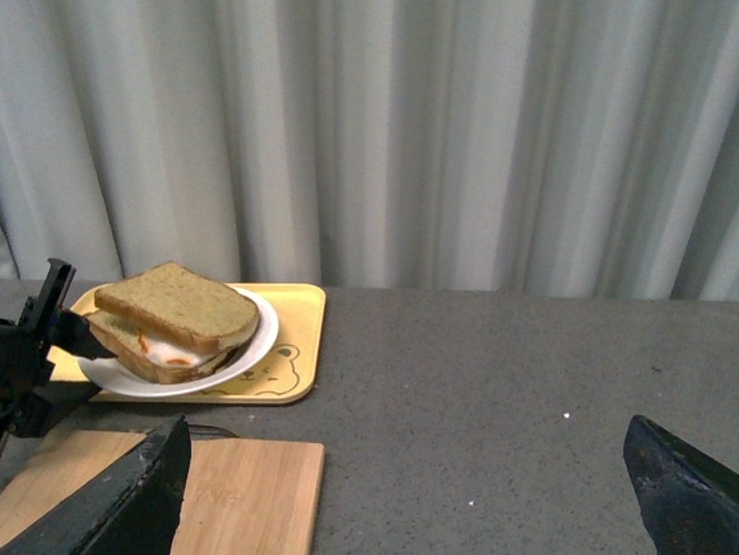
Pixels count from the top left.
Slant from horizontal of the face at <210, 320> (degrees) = 12
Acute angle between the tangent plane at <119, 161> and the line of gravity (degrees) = 1
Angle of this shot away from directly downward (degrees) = 63
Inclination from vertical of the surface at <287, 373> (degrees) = 88
